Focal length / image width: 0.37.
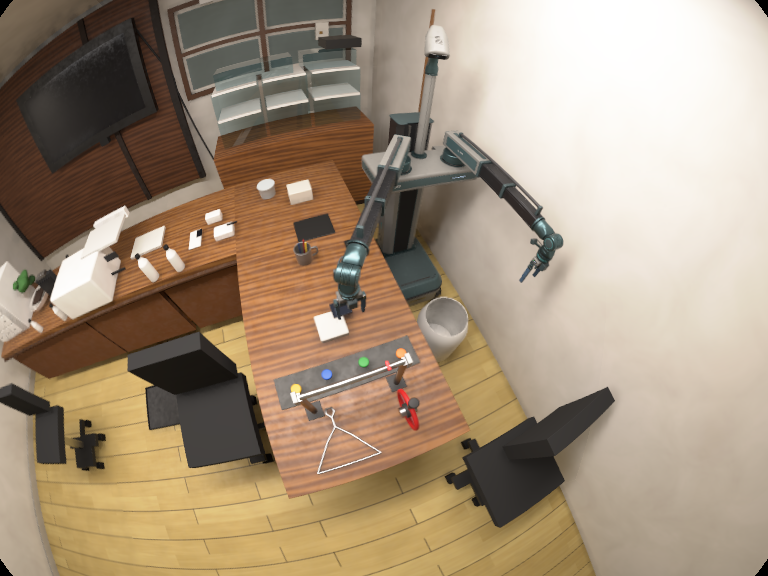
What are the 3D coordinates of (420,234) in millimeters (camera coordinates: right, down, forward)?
(351, -514, 2673)

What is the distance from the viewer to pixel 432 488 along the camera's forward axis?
4.879ft

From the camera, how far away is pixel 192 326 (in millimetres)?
1807

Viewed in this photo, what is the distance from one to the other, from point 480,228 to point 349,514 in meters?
2.037

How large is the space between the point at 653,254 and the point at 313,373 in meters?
1.445

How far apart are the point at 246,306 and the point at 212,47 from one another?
7.878 ft

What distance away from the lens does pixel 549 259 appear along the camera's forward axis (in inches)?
39.53

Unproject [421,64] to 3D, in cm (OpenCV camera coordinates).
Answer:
(27.8, -165.9, 163.4)

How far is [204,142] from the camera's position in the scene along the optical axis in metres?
2.173

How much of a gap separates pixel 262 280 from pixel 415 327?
808 millimetres

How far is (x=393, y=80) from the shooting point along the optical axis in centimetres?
209.0

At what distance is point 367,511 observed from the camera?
1.387 m

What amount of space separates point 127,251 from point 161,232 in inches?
13.39

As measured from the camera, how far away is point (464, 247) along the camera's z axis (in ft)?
6.626

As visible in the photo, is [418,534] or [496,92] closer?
[496,92]

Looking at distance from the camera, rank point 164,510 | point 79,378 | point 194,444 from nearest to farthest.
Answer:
point 194,444, point 164,510, point 79,378

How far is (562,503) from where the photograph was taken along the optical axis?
135.9cm

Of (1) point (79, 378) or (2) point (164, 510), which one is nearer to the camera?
(2) point (164, 510)

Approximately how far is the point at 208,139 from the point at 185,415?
2605mm

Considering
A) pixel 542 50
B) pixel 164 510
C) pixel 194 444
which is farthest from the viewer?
pixel 164 510

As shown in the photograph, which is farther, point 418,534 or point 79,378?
point 79,378

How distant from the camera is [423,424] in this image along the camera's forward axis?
3.414ft

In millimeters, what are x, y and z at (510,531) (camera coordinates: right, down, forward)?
(860, 1656, 1283)
